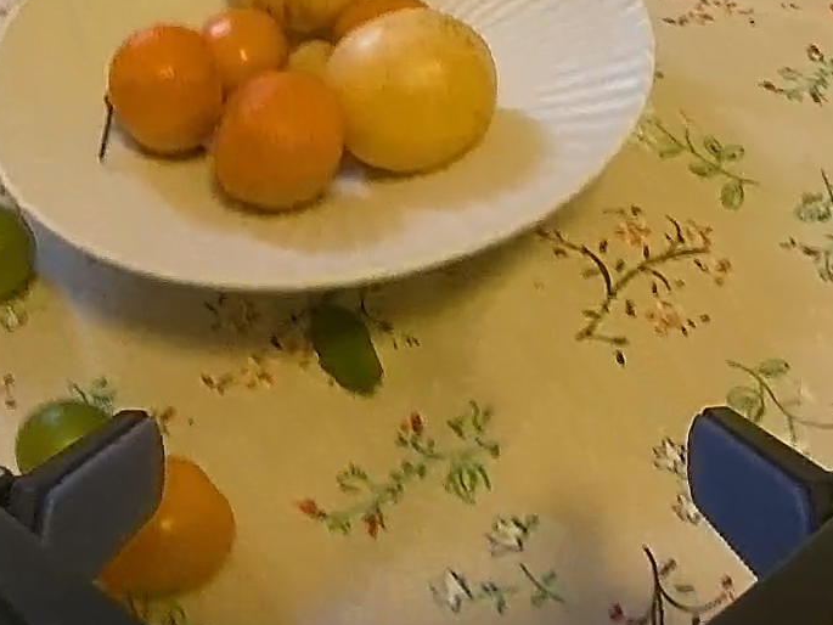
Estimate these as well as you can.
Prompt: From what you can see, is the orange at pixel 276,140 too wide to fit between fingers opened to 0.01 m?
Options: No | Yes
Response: Yes

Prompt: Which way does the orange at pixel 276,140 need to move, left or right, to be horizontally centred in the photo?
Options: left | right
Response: right

